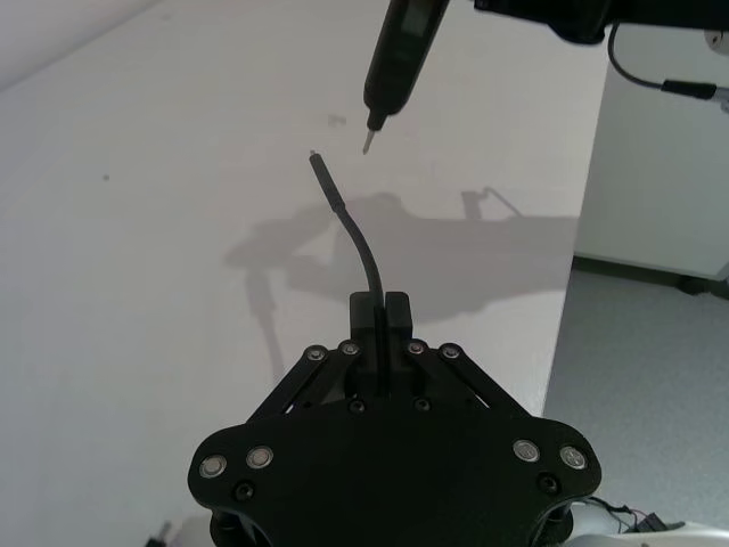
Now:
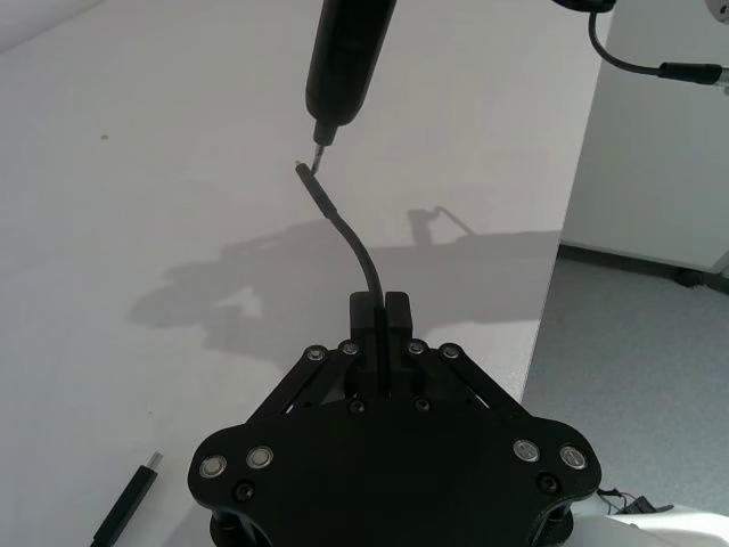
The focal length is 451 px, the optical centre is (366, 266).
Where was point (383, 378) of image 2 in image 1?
on the gripper
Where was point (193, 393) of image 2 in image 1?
hidden
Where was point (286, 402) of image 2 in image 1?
on the gripper
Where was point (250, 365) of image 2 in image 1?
hidden
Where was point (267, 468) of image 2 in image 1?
on the gripper
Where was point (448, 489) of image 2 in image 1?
on the gripper
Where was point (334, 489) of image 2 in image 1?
on the gripper
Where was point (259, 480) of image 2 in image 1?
on the gripper
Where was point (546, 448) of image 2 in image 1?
on the gripper
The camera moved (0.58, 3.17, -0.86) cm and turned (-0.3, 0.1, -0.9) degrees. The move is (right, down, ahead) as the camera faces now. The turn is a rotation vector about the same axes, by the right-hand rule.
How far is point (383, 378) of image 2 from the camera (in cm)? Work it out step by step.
Match in image 1: it moves with the camera, so can't triangulate
Depth ≈ 14.4 cm
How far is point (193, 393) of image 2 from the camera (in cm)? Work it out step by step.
Match in image 1: hidden, so can't triangulate
Depth ≈ 26.8 cm
